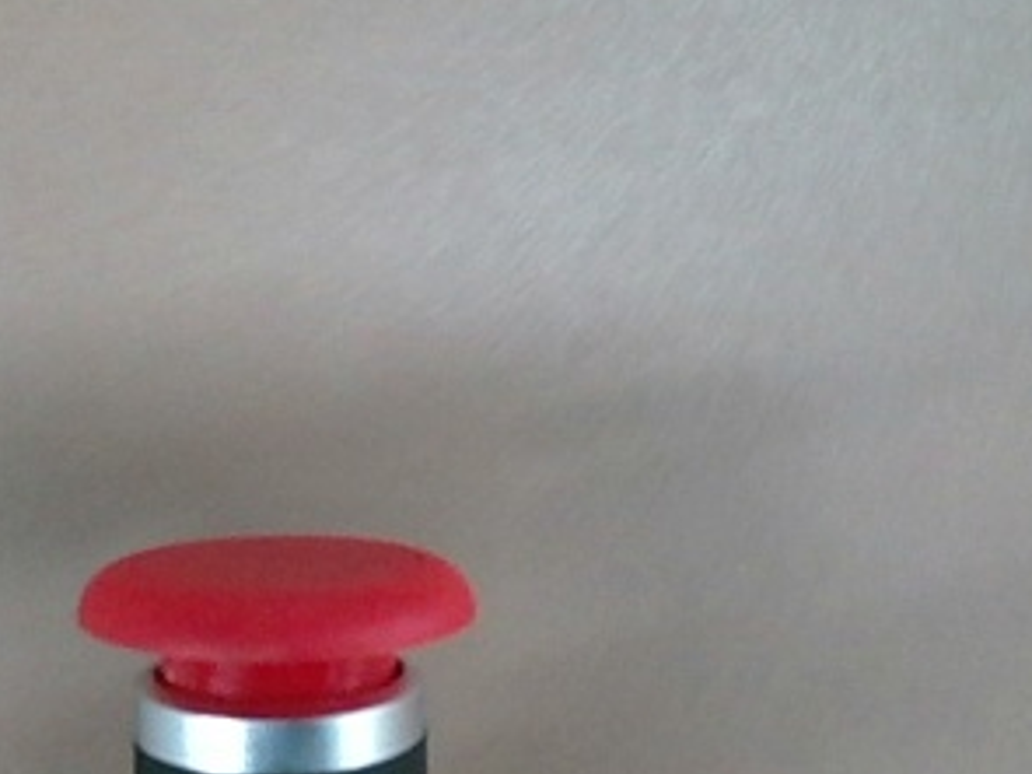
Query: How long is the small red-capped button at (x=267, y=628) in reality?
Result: End to end, the small red-capped button at (x=267, y=628) spans about 0.037 m.
